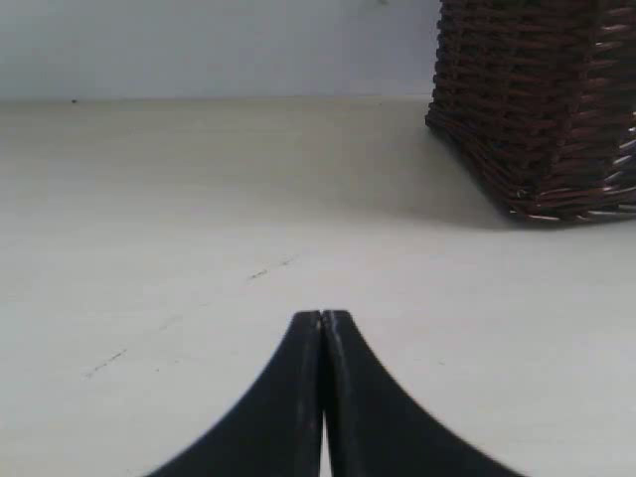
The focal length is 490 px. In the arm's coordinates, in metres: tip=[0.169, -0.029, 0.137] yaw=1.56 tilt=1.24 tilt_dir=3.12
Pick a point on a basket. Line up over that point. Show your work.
Basket: pixel (537, 110)
Where the gripper would land: below the image
Offset right in the image ≈ 0.179 m
Offset up in the image ≈ 0.289 m
Image right, in the arm's axes = (cos(yaw), sin(yaw)) = (cos(1.56), sin(1.56)) = (0.011, 1.000)
Image up, in the arm's axes = (-sin(yaw), cos(yaw)) = (-1.000, 0.011)
Move = offset right · image right + offset up · image up = 0.179 · (0.011, 1.000) + 0.289 · (-1.000, 0.011) = (-0.287, 0.182) m
New position = tip + move = (0.169, -0.029) + (-0.287, 0.182) = (-0.118, 0.153) m
Length of the move = √((-0.287)² + 0.182²) = 0.340 m
Already lined up (within 0.02 m)? 0.340 ≥ 0.02, so no
